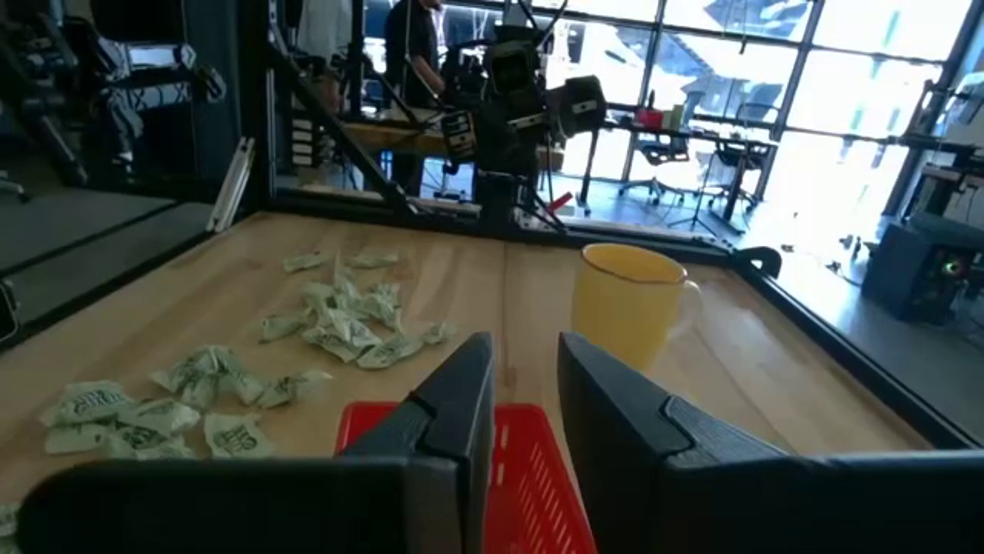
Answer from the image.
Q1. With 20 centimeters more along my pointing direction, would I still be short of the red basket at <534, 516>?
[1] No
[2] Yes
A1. 1

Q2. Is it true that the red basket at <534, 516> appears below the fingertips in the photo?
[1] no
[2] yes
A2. 2

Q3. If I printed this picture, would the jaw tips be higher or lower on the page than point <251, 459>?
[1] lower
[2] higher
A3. 2

